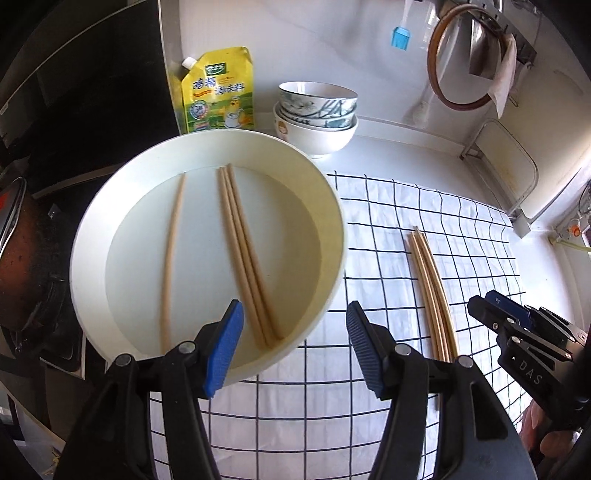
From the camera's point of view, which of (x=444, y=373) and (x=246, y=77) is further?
(x=246, y=77)

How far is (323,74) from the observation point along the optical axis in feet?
1.031

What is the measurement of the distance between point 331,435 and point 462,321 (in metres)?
0.226

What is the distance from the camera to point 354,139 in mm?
414

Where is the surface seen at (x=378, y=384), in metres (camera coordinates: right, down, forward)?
(0.030, 0.049, 0.067)

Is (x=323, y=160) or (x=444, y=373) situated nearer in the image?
(x=444, y=373)

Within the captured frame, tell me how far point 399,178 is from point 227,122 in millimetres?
323

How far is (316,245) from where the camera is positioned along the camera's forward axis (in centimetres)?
24.7

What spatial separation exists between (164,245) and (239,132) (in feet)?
0.542

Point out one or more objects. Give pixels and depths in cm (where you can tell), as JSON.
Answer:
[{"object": "yellow seasoning pouch", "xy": [217, 92], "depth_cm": 30.4}, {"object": "wooden ring", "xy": [440, 85]}, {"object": "single chopstick", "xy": [171, 254], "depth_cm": 22.1}, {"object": "white round basin", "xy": [332, 207], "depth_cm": 21.7}, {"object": "dark pot", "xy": [21, 259]}, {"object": "rack", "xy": [498, 158]}]

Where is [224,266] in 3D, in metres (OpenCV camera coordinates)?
(-0.073, 0.019, 0.222)

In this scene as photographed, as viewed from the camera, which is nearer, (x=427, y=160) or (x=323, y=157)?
(x=323, y=157)

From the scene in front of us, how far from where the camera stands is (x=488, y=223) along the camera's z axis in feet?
1.057

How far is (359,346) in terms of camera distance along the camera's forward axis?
94 millimetres

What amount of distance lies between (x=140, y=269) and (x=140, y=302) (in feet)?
0.127

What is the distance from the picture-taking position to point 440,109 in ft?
1.183

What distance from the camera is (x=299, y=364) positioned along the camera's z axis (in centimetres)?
20.4

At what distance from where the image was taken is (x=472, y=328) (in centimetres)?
23.5
